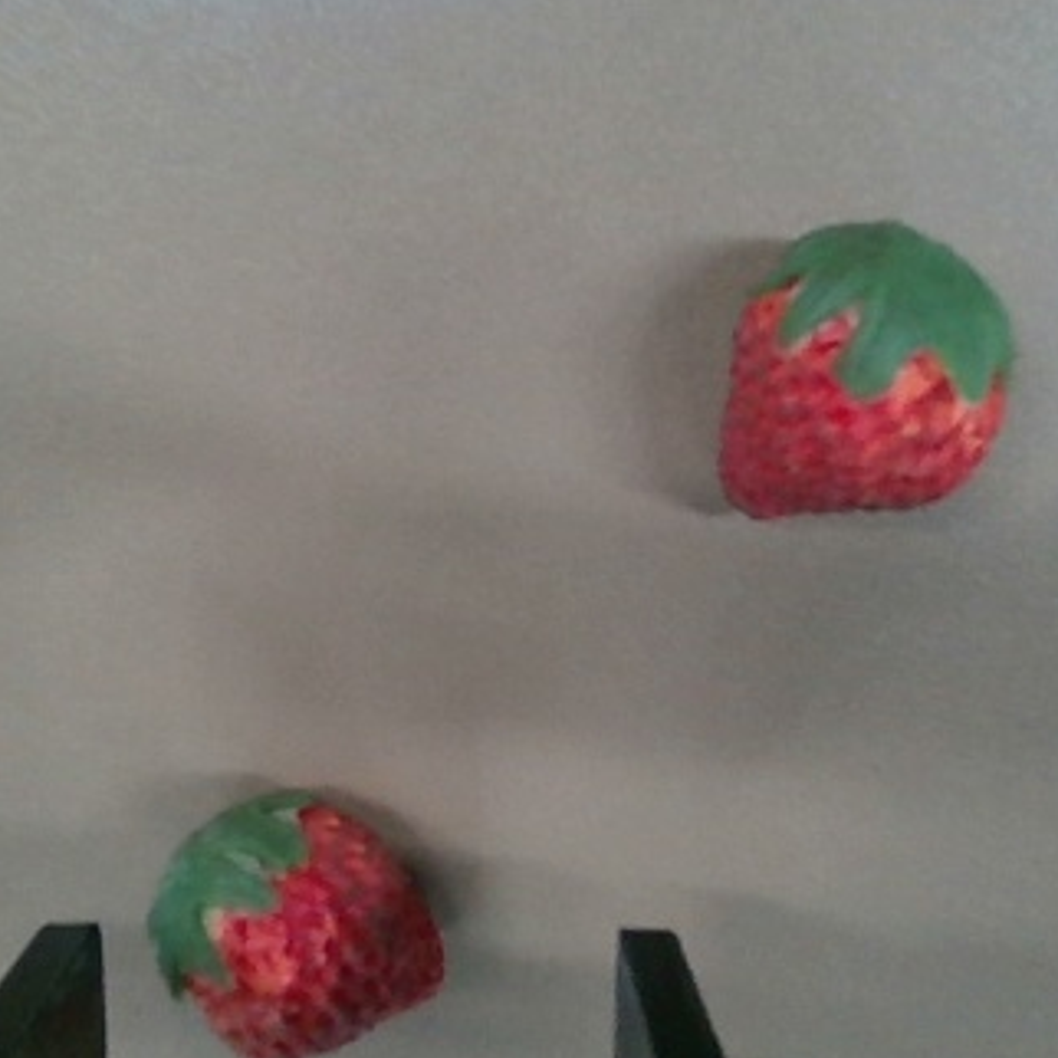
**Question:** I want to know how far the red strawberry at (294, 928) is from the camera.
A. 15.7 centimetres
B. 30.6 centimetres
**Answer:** A

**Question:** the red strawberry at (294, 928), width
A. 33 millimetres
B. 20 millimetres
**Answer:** A

